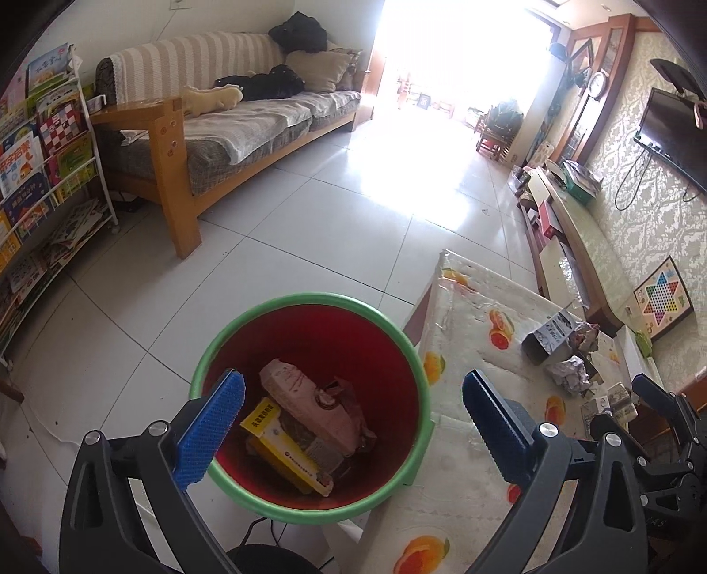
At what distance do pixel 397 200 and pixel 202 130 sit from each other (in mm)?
1052

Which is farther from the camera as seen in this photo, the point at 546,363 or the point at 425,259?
the point at 425,259

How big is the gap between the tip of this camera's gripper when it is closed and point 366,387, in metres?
0.279

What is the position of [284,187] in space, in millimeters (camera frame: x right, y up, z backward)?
(-357, 567, -1290)

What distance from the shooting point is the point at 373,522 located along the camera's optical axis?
211mm

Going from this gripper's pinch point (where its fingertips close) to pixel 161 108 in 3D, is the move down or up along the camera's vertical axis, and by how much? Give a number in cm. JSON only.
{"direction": "up", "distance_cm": 55.1}

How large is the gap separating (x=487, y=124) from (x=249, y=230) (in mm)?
3001

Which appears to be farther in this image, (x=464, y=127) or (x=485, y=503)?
(x=464, y=127)

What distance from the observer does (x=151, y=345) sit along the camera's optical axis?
658 millimetres

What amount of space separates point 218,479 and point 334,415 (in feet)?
0.626

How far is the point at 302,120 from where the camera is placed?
3.798ft

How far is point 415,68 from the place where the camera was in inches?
112.19

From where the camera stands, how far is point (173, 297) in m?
0.777

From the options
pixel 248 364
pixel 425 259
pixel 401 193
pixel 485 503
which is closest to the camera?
pixel 485 503

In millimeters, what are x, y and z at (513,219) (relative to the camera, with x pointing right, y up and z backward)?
(1175, 572, -1697)

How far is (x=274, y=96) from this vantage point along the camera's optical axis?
118.6 cm

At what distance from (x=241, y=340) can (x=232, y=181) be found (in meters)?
0.918

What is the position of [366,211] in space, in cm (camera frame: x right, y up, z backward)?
(5.9, 42.3, -129.0)

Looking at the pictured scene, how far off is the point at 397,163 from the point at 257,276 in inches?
55.15

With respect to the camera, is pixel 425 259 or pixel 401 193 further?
pixel 401 193

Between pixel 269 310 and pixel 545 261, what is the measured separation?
1.460 m

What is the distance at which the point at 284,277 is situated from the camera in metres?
0.931

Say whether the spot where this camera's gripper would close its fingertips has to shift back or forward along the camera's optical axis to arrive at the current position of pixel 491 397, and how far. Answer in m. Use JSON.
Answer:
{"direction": "back", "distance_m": 0.046}

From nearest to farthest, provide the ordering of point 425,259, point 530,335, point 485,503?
1. point 485,503
2. point 530,335
3. point 425,259

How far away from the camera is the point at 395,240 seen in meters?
1.192

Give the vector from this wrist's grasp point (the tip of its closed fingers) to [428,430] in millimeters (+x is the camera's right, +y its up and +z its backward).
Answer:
(73, -96, -106)

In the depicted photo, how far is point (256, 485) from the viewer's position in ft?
0.709
